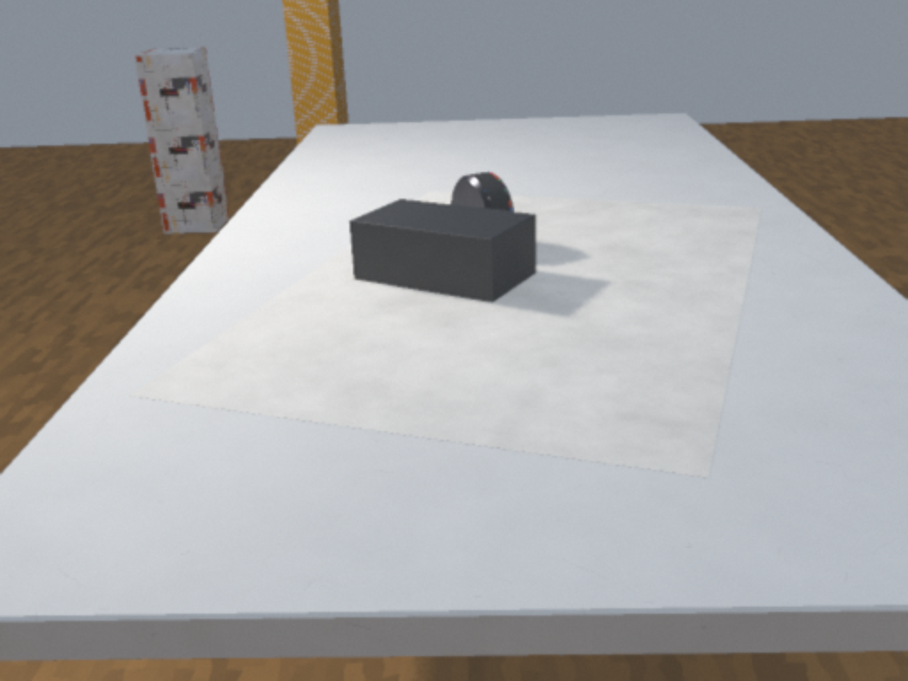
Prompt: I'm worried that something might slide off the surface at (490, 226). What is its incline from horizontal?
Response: Approx. 1 degree.

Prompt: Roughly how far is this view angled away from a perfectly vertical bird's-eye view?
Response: Approx. 67 degrees.

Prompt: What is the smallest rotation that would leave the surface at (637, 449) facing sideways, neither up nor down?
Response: Approx. 90 degrees.

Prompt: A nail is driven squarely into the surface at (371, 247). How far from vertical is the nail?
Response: Approx. 90 degrees.

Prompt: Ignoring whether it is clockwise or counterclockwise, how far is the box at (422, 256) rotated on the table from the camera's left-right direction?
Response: Approx. 31 degrees.

